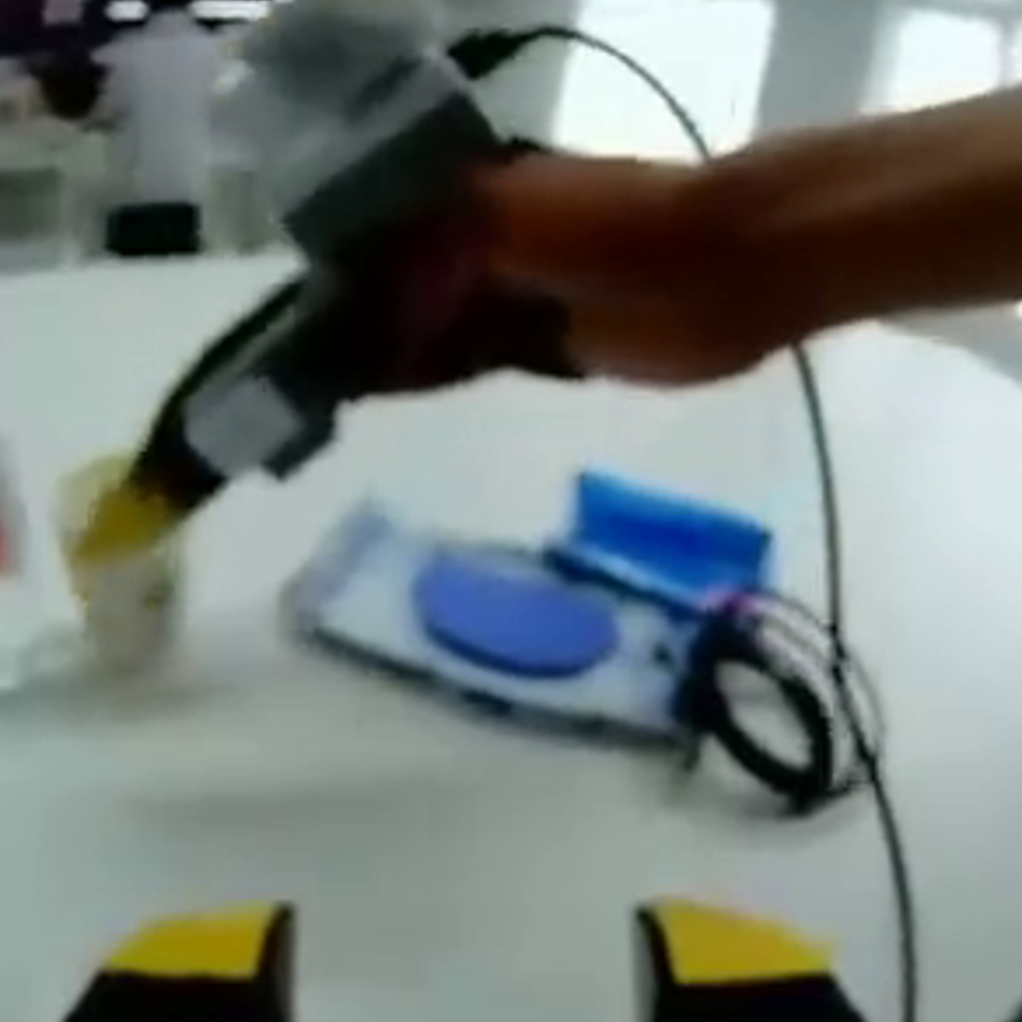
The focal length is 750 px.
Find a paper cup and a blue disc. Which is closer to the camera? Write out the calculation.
Paper cup: pixel (127, 593), depth ≈ 29.3 cm
Blue disc: pixel (502, 617), depth ≈ 37.9 cm
Compare the depths: 29.3 < 37.9
Answer: paper cup
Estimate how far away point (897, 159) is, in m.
0.134
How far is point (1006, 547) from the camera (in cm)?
61.1
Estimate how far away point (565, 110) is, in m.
3.882
